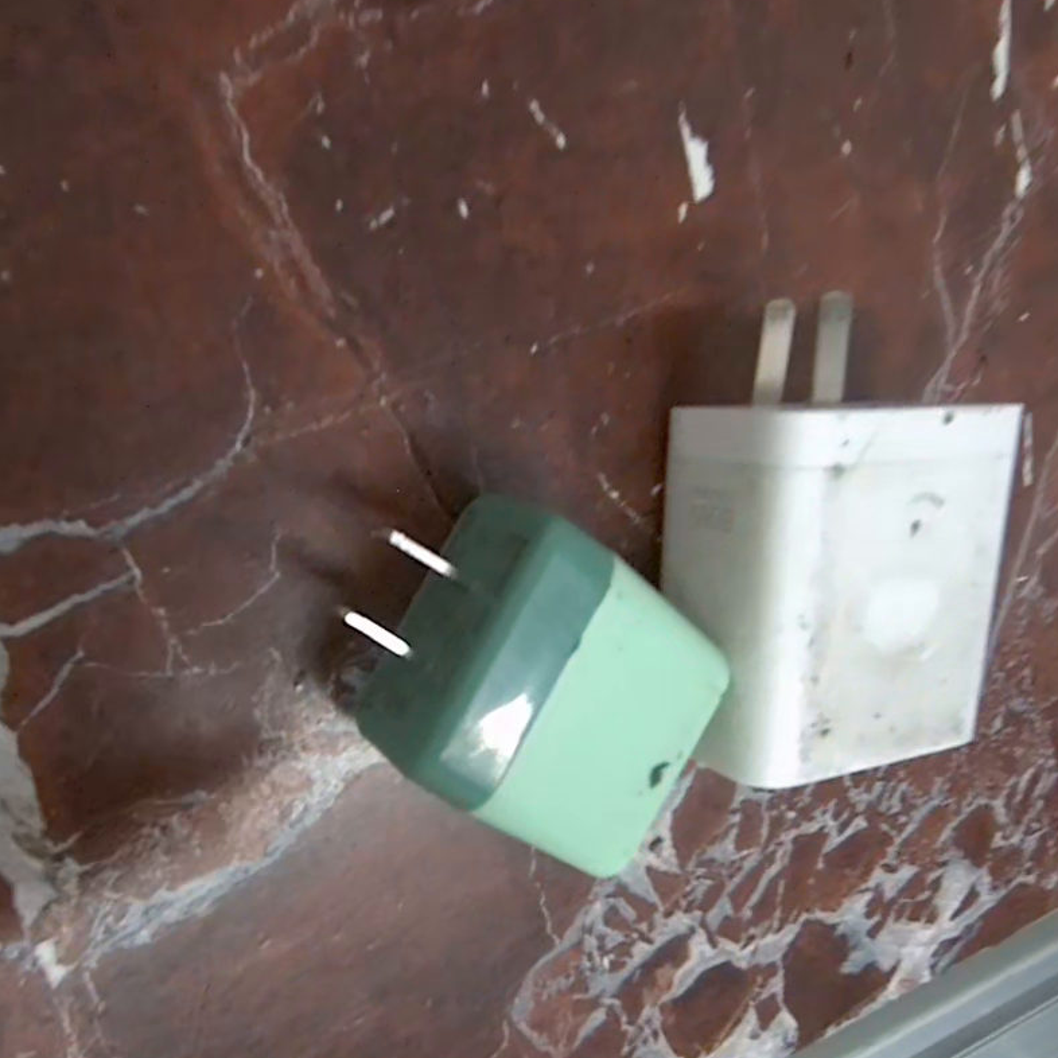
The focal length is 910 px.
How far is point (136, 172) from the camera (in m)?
0.117
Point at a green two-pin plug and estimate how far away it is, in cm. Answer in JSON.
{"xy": [541, 695], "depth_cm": 12.8}
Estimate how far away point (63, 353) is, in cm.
11.8
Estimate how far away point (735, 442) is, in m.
0.142
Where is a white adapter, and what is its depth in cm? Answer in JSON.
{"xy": [837, 509], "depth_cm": 13.8}
